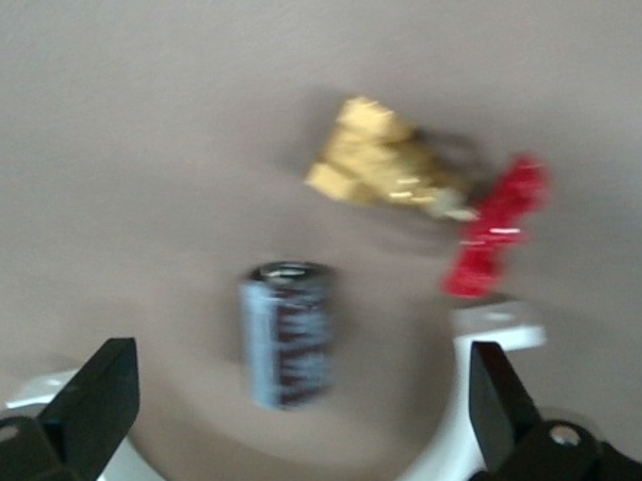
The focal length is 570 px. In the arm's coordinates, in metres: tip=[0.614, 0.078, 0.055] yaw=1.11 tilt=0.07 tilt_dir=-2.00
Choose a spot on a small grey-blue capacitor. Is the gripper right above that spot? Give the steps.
Small grey-blue capacitor: at (291, 334)
Where the gripper would land: (319, 316)
Gap right in the picture ≈ -0.009 m
Gap up in the picture ≈ -0.004 m
Picture right, in the arm's axes = (cos(yaw), sin(yaw)) = (cos(1.11), sin(1.11)) = (0.445, 0.896)
Picture up, in the arm's axes = (-sin(yaw), cos(yaw)) = (-0.896, 0.445)
Move = gap right × picture right + gap up × picture up = -0.009 × (0.445, 0.896) + (-0.004) × (-0.896, 0.445) = (0.000, -0.010) m
New position = tip + move = (0.614, 0.078) + (0.000, -0.010) = (0.614, 0.068) m
Length of the move = √(0.000² + (-0.010)²) = 0.010 m
Lined up (within 0.02 m)? 0.010 < 0.02, so yes
